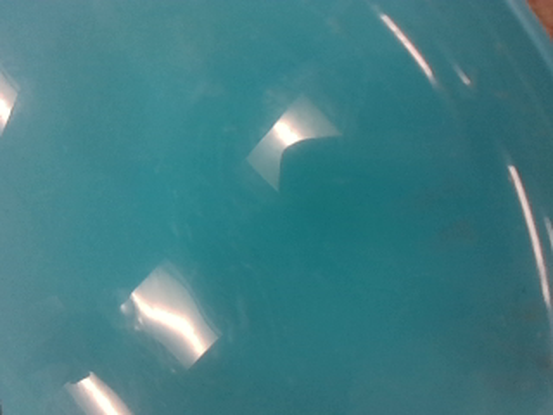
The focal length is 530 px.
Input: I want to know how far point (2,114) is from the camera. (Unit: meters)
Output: 0.107 m.
